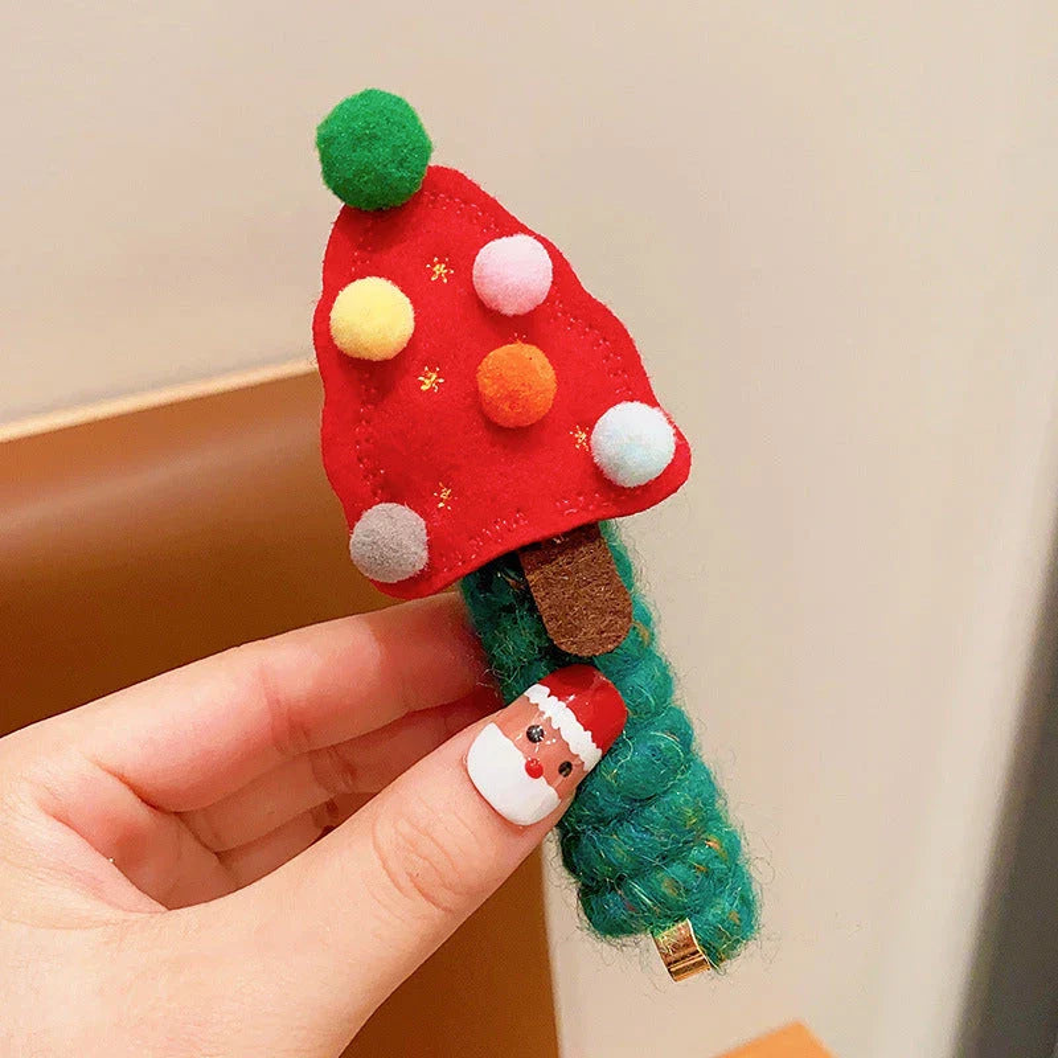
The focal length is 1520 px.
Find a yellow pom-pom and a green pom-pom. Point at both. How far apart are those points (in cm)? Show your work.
Yellow pom-pom: at (372, 319), depth ≈ 15.7 cm
Green pom-pom: at (373, 150), depth ≈ 15.5 cm
Offset in the image plane ≈ 1.7 cm
Depth offset = 15.7 - 15.5 = 0.2 cm
Straight-line distance = sqrt(offset in the image plane^2 + depth offset^2) = sqrt(1.7^2 + 0.2^2) = 1.7 cm
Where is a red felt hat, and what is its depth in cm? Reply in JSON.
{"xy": [464, 368], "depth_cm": 16.2}
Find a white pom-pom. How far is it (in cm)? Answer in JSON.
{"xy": [632, 443], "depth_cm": 16.3}
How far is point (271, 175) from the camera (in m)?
0.193
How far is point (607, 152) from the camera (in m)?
0.207
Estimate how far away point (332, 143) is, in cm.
15.7
